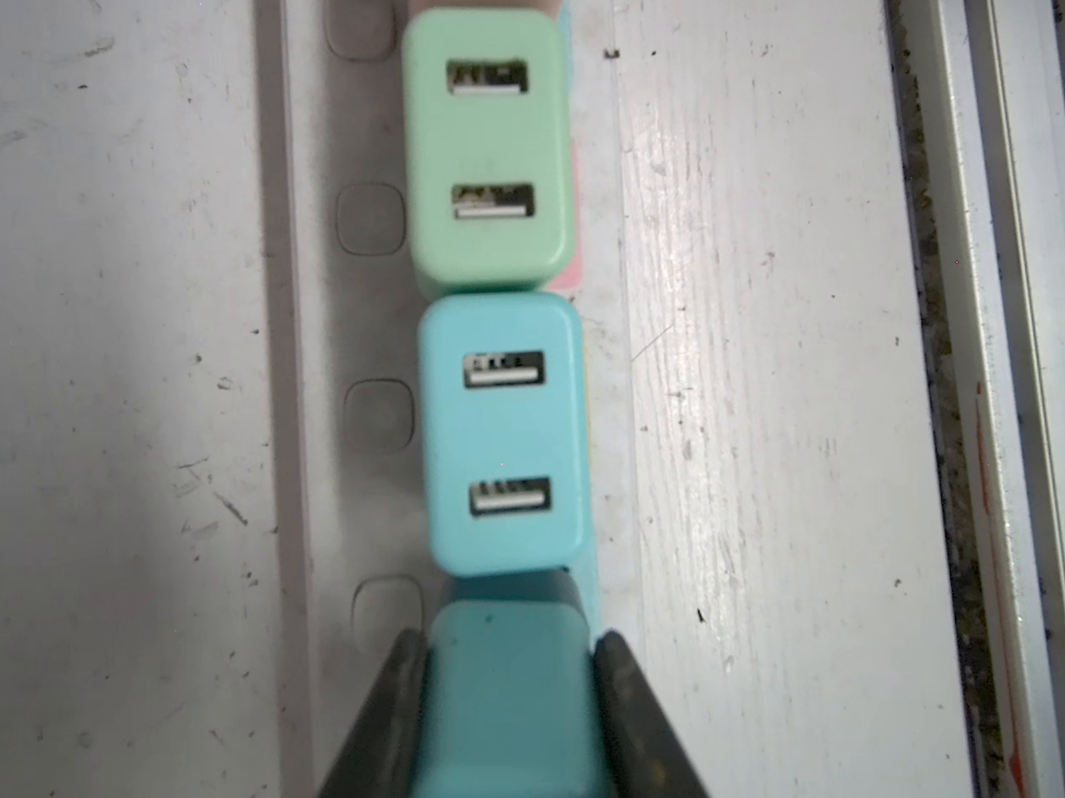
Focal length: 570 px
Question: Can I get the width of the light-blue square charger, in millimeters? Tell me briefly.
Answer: roughly 25 millimeters

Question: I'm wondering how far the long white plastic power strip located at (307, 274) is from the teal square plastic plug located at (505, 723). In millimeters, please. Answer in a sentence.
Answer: My estimate is 93 millimeters.

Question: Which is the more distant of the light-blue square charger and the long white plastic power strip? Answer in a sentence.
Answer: The long white plastic power strip is more distant.

